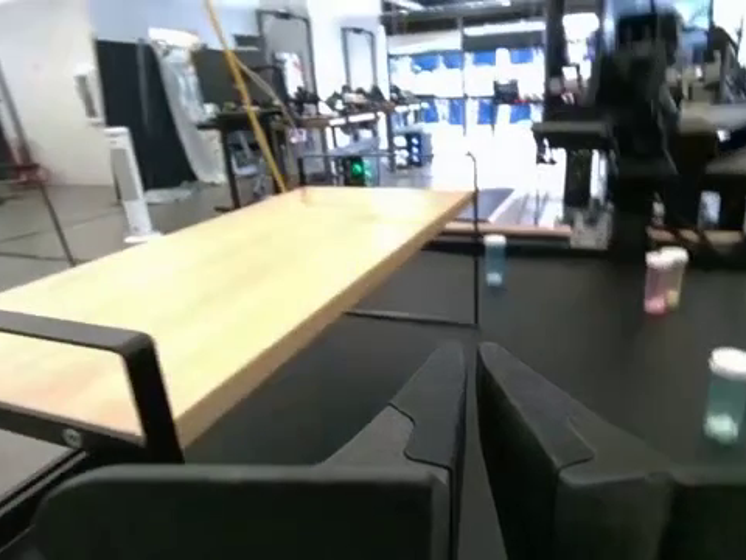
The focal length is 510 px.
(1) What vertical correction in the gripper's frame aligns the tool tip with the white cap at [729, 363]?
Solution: 10.6 centimetres down.
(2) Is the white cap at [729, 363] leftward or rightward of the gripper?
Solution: Right.
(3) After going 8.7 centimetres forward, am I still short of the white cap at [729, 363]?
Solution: Yes.
